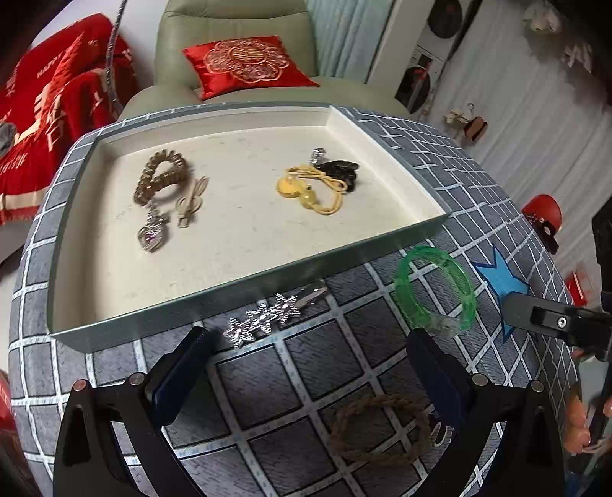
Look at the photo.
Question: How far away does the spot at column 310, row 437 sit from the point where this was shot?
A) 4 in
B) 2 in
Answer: A

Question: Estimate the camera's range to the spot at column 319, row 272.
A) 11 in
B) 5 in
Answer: B

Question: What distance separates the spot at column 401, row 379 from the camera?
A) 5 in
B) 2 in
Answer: A

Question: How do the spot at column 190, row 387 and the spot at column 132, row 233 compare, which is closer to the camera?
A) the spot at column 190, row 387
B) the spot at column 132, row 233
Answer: A

